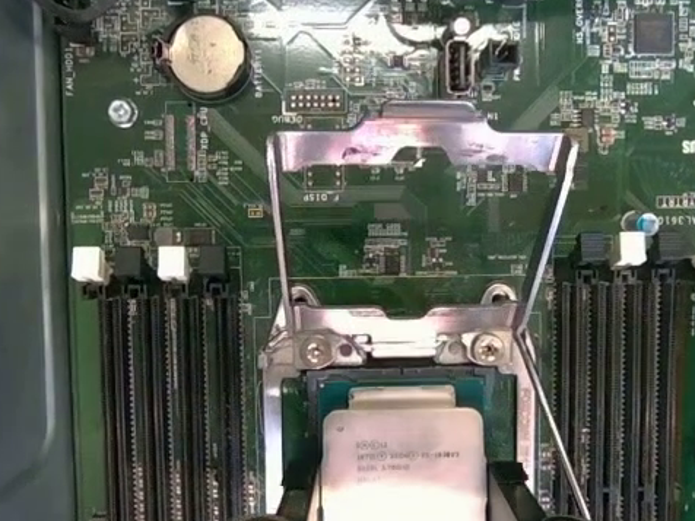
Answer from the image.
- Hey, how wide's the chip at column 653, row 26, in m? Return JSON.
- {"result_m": 0.011}
